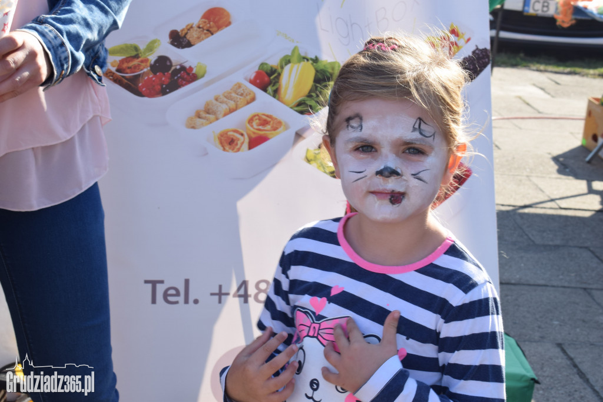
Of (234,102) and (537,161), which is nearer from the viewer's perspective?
(234,102)

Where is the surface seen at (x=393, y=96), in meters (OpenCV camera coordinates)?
(0.18, -0.21, 1.12)

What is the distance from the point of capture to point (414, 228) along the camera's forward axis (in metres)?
1.17

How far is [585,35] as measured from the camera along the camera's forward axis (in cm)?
888

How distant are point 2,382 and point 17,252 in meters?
1.01

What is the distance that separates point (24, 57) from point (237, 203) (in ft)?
3.09

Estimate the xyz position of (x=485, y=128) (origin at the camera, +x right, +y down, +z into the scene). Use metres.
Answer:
(0.62, -0.25, 1.90)

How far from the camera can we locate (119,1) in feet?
4.63

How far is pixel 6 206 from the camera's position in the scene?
1.32 m

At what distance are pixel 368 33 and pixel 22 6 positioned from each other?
42.2 inches

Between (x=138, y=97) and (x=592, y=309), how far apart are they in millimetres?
2430

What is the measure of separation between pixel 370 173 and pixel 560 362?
185 centimetres

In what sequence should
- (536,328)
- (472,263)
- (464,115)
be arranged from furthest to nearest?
(536,328) > (464,115) > (472,263)

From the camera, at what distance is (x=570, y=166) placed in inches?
193

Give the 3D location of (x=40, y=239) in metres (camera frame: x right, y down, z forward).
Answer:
(-0.64, 0.09, 1.37)

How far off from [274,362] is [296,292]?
16 centimetres

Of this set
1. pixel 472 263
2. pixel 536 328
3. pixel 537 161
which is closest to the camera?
pixel 472 263

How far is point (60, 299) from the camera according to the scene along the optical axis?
1411mm

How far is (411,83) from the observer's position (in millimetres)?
1106

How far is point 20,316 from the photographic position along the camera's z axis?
55.7 inches

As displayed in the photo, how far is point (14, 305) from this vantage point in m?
1.41

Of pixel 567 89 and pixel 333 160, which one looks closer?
pixel 333 160

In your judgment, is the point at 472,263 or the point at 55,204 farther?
the point at 55,204
